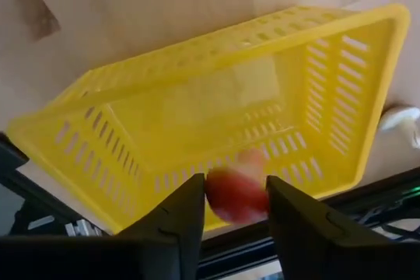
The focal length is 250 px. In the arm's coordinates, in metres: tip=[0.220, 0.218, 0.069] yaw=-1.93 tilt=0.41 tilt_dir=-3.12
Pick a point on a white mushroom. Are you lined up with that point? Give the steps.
White mushroom: at (402, 123)
Where the gripper would land: (239, 184)
Offset right in the picture: about 0.145 m
Offset up in the picture: about -0.032 m (as if seen from straight overhead; perspective puts the point's pixel above the landing spot)
Picture right, in the arm's axes = (cos(yaw), sin(yaw)) = (cos(-1.93), sin(-1.93)) = (-0.352, -0.936)
Picture up, in the arm's axes = (-sin(yaw), cos(yaw)) = (0.936, -0.352)
Move = offset right * picture right + offset up * picture up = 0.145 * (-0.352, -0.936) + (-0.032) * (0.936, -0.352) = (-0.081, -0.124) m
New position = tip + move = (0.220, 0.218) + (-0.081, -0.124) = (0.139, 0.094) m
Distance to move = sqrt((-0.081)^2 + (-0.124)^2) = 0.148 m
Lined up (within 0.02 m)? 0.148 >= 0.02, so no
